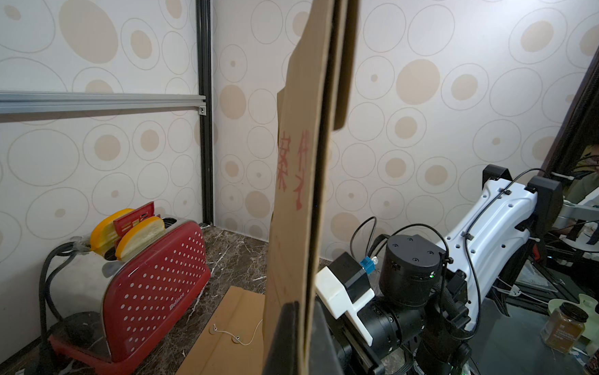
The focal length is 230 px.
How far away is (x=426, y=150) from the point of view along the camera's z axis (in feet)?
2.14

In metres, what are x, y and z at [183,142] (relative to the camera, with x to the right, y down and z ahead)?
(-0.387, -0.139, 0.764)

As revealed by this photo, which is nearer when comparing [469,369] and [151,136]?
[469,369]

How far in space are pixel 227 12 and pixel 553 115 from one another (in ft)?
3.03

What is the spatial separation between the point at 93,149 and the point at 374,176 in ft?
2.40

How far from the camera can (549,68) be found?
0.52 metres

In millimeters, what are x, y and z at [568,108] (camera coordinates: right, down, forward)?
(635, -175, 535)

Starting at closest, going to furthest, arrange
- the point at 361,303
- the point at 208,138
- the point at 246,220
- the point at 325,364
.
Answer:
the point at 325,364 < the point at 361,303 < the point at 208,138 < the point at 246,220

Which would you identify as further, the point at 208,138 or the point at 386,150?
the point at 208,138

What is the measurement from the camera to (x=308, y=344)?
7.0cm

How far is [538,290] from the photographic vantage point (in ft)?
2.43

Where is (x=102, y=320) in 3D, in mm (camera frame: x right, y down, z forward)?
(-317, 200, 372)

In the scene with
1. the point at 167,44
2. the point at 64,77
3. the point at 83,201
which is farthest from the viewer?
the point at 167,44

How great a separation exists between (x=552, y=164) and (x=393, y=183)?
367 mm

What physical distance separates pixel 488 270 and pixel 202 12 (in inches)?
37.57

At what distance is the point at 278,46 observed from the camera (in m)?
0.69

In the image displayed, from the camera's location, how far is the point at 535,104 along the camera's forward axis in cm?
55.1

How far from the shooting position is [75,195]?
50.3 cm

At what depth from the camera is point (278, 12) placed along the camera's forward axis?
26.08 inches

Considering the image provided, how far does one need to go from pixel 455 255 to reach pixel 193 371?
501mm

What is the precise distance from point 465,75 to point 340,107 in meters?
0.69

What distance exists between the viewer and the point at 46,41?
413 millimetres

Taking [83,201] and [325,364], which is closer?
[325,364]
